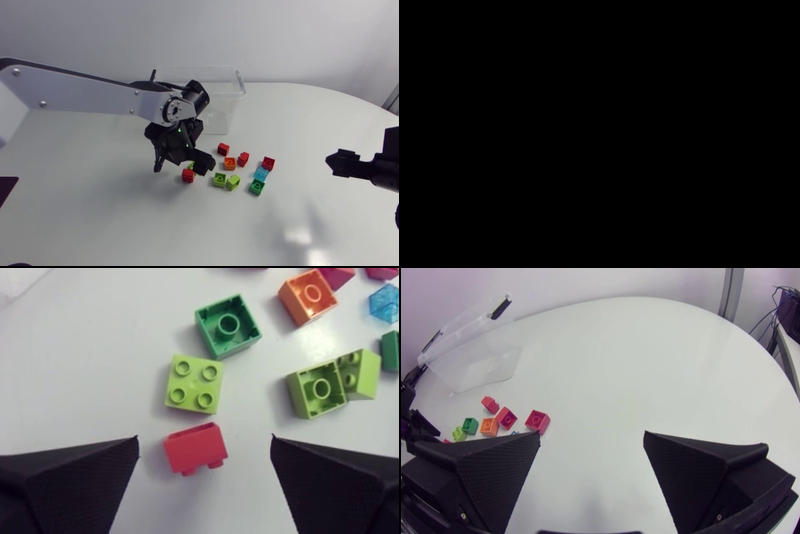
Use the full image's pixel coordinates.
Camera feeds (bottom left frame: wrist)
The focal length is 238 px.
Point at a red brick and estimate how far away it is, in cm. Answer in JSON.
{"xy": [196, 446], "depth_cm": 12.4}
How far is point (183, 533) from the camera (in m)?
0.15
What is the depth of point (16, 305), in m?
0.16
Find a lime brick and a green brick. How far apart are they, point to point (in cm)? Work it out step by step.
Lime brick: at (196, 382), depth ≈ 14.0 cm
Green brick: at (229, 326), depth ≈ 15.2 cm
Difference across the image ≈ 4.3 cm
Depth difference = 15.2 − 14.0 = 1.2 cm
Distance = √(difference across the image² + depth difference²) = √(4.3² + 1.2²) = 4.5 cm
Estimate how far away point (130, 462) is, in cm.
9.8
